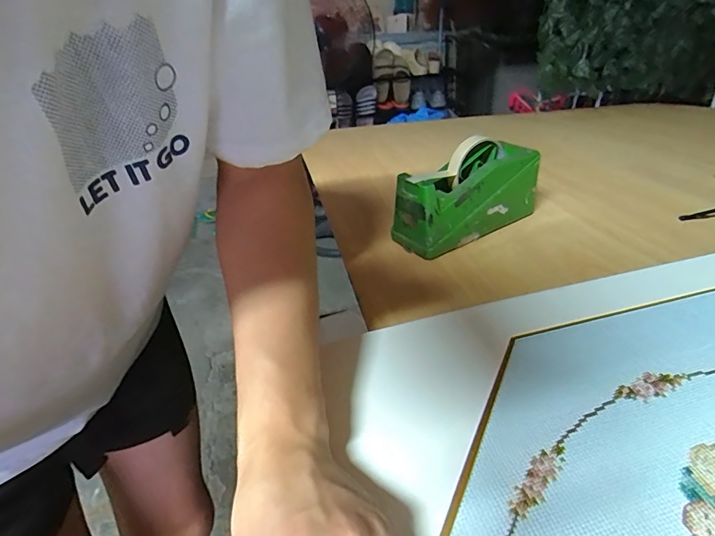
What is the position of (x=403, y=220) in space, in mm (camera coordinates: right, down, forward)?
(59, -59, 538)

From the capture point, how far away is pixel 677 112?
1.216 m

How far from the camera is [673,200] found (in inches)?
24.85

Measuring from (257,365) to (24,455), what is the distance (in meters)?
0.265

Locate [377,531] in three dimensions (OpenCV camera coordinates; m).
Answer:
(0.011, 0.128, 0.213)

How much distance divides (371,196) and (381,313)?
0.308m

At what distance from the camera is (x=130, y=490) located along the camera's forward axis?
0.543 meters

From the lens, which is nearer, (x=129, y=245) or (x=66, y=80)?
(x=66, y=80)

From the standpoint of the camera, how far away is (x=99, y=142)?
25.4cm

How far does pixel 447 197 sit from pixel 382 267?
0.115 meters

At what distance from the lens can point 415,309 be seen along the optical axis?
0.444m

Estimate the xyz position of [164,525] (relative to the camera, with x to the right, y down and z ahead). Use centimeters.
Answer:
(-23.4, 31.6, 55.9)

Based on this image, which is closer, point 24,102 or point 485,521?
point 24,102

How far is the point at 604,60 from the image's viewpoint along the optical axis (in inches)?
50.98

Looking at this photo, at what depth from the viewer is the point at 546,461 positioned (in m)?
0.280

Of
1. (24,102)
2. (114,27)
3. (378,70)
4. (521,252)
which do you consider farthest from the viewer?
(378,70)

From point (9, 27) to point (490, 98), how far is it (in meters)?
2.206

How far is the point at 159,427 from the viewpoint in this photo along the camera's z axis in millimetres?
526

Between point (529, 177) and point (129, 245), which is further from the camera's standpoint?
point (529, 177)

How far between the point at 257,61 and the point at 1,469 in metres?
0.396

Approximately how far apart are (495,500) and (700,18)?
61.19 inches

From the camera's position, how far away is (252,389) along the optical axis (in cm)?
28.4

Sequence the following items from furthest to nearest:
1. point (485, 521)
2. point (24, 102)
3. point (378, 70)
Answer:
point (378, 70), point (485, 521), point (24, 102)
